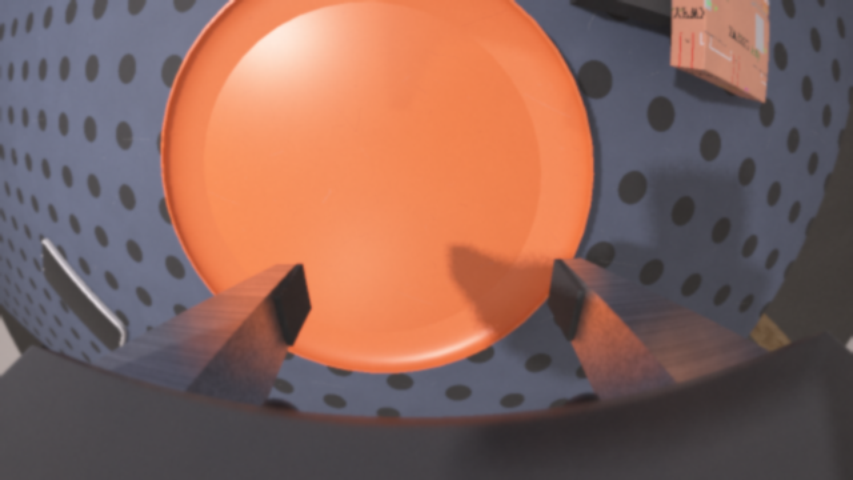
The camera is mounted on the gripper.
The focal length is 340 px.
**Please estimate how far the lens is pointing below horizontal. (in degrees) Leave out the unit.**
64

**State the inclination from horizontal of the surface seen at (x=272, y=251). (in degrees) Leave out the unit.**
0

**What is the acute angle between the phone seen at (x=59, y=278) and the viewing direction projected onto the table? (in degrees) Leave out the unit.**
50

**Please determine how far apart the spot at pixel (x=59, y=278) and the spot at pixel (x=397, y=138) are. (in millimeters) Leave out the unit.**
393

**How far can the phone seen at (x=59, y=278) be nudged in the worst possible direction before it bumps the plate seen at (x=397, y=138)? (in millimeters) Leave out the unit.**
176

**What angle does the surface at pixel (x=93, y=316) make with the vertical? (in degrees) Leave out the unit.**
90

